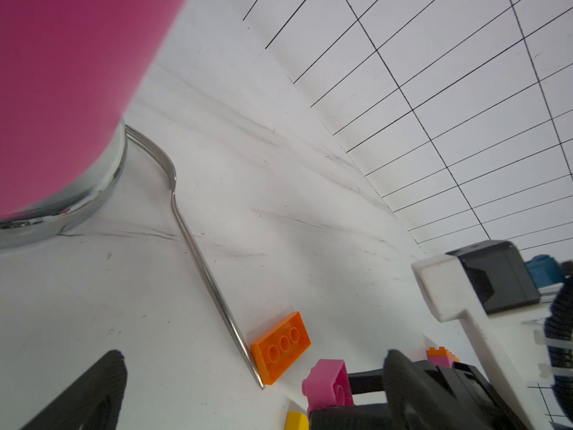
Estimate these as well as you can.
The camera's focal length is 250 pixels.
(1) Which object has the greater depth, the fork or the pink brick?
Solution: I'd go with the fork.
(2) I'd like to know the width of the pink brick.
Solution: Somewhere near 3.4 cm.
